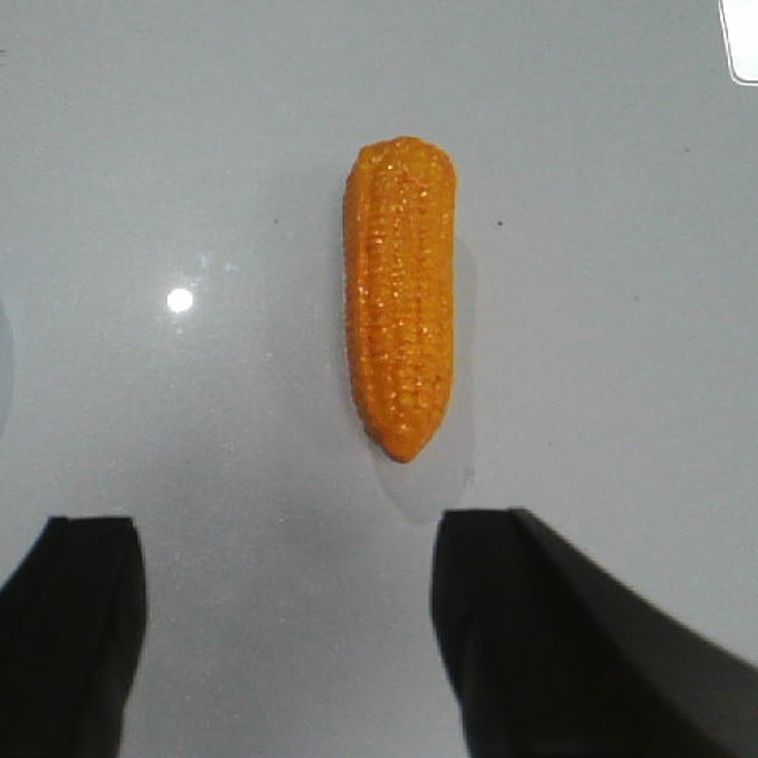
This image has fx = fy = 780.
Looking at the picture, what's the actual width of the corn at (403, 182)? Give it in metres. 0.039 m
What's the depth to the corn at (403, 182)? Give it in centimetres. 30.6 cm
